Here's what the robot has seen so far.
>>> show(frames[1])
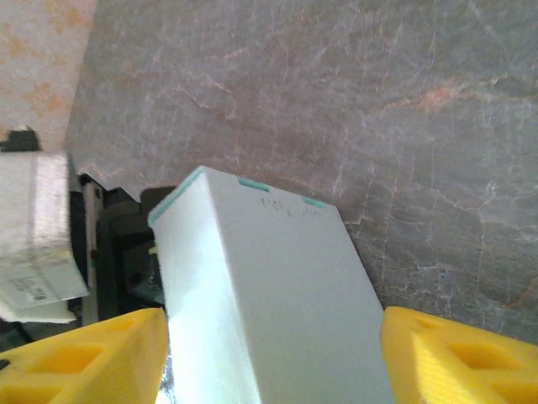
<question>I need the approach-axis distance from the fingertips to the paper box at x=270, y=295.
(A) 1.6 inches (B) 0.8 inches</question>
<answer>(B) 0.8 inches</answer>
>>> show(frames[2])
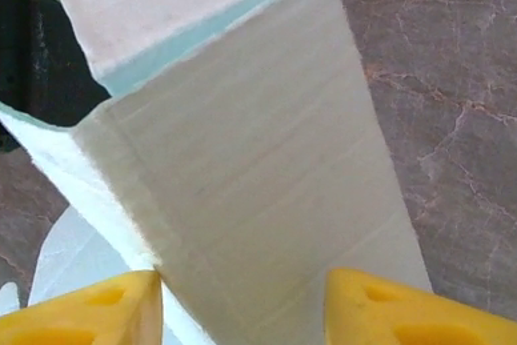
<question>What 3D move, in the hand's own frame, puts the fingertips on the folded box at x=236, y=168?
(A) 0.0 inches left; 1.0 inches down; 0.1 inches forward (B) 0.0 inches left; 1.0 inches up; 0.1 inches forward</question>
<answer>(B) 0.0 inches left; 1.0 inches up; 0.1 inches forward</answer>
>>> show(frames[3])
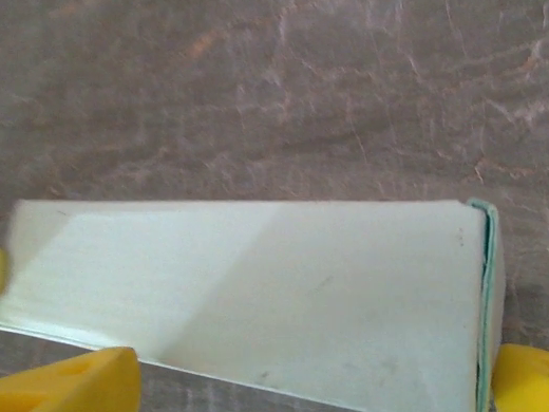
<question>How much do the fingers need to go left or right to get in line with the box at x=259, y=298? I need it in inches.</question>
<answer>0.5 inches left</answer>
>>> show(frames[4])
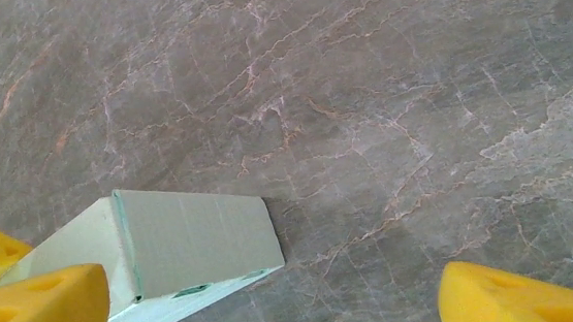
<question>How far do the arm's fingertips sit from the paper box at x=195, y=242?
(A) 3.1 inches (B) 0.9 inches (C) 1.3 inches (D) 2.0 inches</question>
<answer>(A) 3.1 inches</answer>
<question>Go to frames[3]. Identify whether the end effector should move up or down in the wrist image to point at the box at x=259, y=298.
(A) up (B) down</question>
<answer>(A) up</answer>
